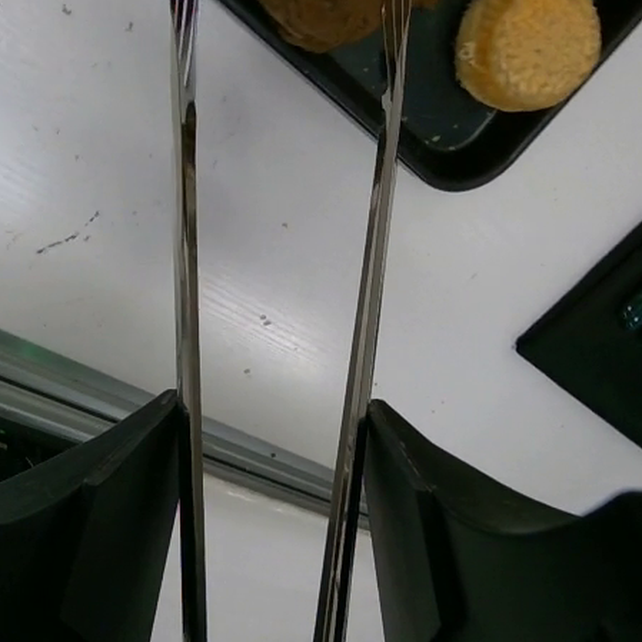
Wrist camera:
<question>Tell me which way, left or right, the TCP should go for the black tray at (458,143).
(A) right
(B) left</question>
<answer>A</answer>
<question>Tell me which way, left or right, the TCP should go for the round bun at (528,46).
(A) right
(B) left</question>
<answer>A</answer>
<question>tcp to the black tray at (458,143) along the approach axis, how far
(A) 206 mm
(B) 133 mm</question>
<answer>A</answer>
